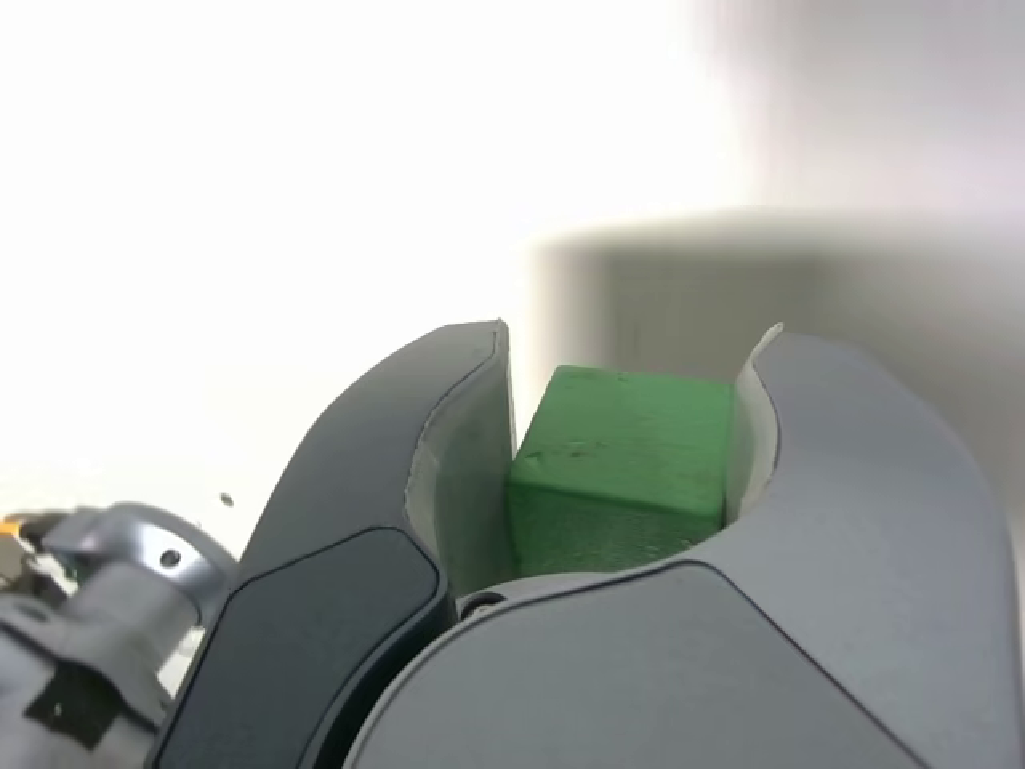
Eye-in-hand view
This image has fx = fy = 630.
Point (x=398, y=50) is 0.0 cm above the work surface.
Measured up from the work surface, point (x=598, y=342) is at 0.0 cm.
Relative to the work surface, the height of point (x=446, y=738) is 14.8 cm.
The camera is 16.8 cm above the work surface.
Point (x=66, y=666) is 8.5 cm above the work surface.
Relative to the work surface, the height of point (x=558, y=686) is 14.1 cm.
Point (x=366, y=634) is 13.9 cm above the work surface.
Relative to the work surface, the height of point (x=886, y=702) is 13.6 cm.
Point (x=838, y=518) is 11.7 cm above the work surface.
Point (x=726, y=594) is 12.9 cm above the work surface.
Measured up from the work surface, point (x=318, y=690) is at 14.6 cm.
